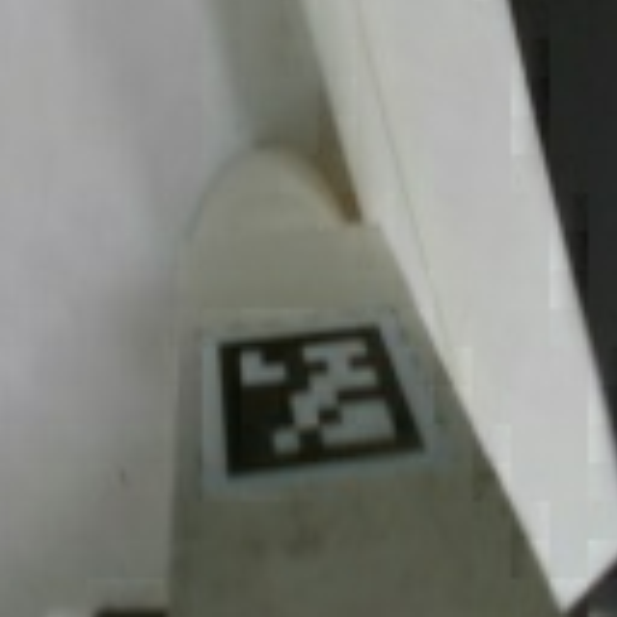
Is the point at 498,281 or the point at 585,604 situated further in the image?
the point at 585,604

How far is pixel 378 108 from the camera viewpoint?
0.12 m

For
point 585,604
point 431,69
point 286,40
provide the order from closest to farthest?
point 431,69
point 286,40
point 585,604

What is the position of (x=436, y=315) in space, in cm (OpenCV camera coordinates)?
(2.0, 0.1, 12.2)

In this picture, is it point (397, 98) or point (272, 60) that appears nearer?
point (397, 98)

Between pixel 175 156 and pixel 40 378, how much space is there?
35 mm

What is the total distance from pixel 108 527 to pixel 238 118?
0.05 m

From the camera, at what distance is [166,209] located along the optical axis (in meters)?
0.14

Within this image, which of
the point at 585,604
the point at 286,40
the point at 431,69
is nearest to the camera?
the point at 431,69

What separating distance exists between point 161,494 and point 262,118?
46mm

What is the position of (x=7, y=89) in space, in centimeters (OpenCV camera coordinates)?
(-5.4, -2.2, 13.4)

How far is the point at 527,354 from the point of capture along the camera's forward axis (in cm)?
12.5

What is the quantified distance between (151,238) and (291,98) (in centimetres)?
3.0

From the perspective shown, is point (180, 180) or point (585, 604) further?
point (585, 604)

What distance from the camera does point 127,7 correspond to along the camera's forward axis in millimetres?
133

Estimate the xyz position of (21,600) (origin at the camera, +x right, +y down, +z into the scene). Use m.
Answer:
(-0.056, 0.032, 0.150)

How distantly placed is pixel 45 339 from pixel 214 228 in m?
0.04

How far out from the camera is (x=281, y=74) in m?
0.14

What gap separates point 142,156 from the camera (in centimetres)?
13.8

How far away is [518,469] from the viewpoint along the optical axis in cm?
12.9

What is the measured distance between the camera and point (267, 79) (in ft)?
0.45

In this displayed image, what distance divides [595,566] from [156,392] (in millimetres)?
81

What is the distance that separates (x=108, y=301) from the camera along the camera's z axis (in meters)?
0.14
